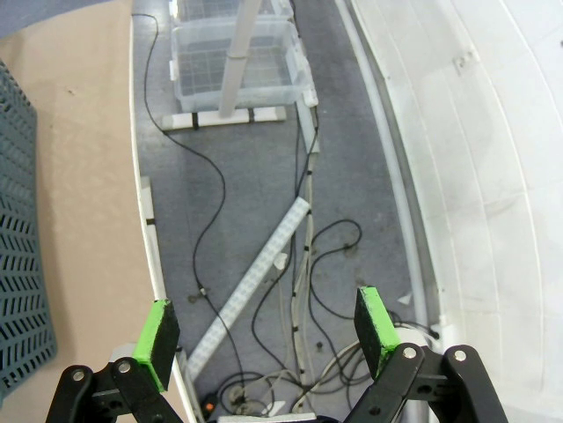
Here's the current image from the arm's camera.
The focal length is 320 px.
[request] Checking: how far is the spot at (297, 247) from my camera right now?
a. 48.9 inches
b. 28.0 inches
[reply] a. 48.9 inches
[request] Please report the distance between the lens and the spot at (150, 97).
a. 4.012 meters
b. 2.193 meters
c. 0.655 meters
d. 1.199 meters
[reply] d. 1.199 meters
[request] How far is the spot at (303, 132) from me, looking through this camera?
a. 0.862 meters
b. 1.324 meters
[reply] b. 1.324 meters
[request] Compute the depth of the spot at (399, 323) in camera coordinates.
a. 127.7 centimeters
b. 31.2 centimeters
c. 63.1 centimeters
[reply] a. 127.7 centimeters
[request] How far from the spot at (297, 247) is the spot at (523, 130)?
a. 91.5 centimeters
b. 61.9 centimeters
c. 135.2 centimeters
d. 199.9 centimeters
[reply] a. 91.5 centimeters
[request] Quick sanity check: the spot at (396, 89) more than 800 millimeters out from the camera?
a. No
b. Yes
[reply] b. Yes
